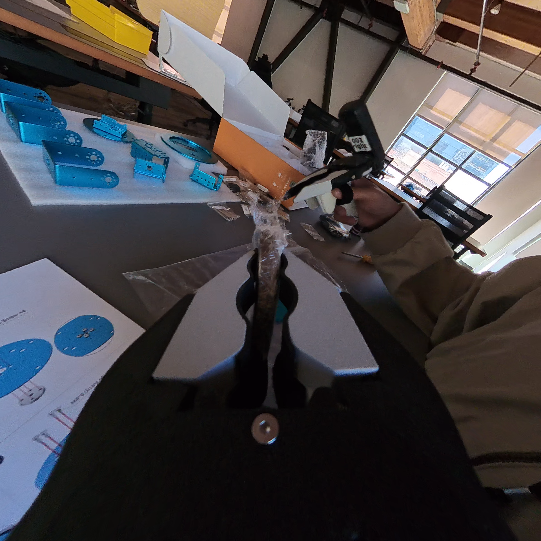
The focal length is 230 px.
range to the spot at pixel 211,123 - 328.1 cm
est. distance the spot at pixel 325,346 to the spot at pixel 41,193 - 34.0 cm
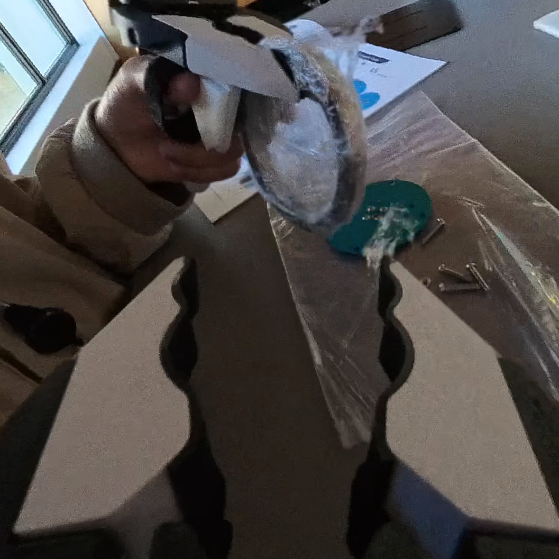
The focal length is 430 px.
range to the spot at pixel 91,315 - 34.8 cm
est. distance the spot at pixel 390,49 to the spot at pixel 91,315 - 43.8 cm
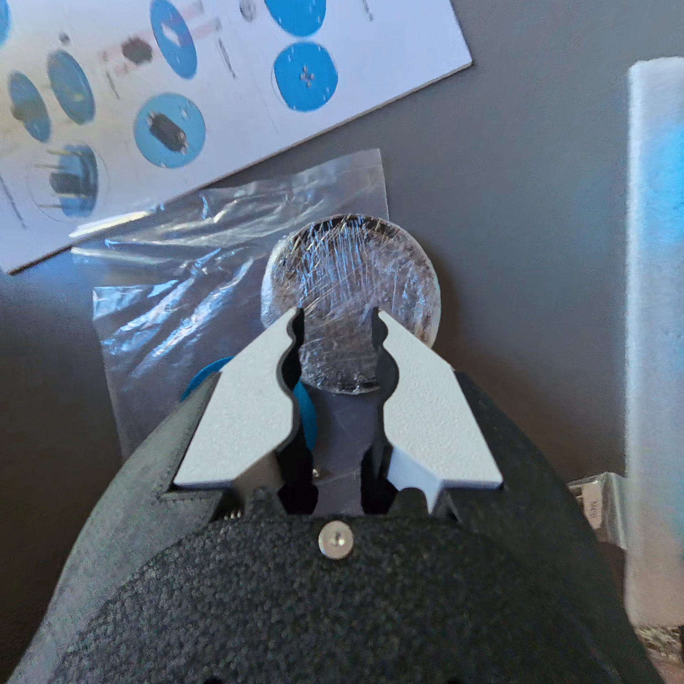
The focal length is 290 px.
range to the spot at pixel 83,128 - 16.0 cm
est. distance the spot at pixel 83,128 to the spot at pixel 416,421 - 23.1 cm
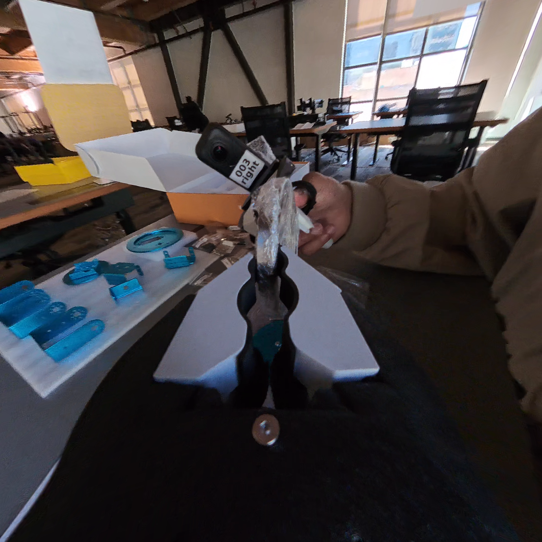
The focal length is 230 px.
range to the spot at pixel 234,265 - 11.3 cm
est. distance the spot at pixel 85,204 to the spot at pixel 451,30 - 652.5 cm
